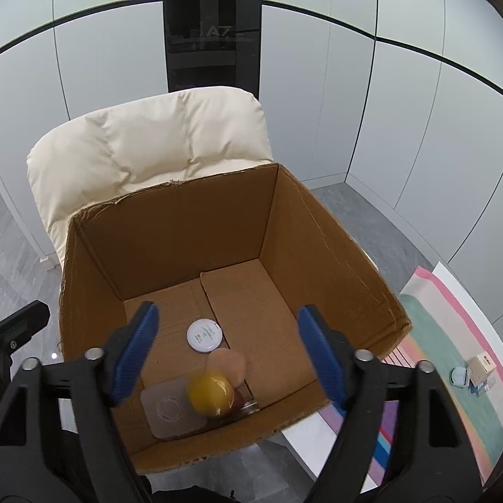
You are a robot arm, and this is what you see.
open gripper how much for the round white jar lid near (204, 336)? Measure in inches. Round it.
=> 2
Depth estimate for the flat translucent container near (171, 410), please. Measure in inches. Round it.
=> 10
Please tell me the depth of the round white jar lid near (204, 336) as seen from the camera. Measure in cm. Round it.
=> 35
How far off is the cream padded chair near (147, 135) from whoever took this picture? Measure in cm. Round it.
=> 41
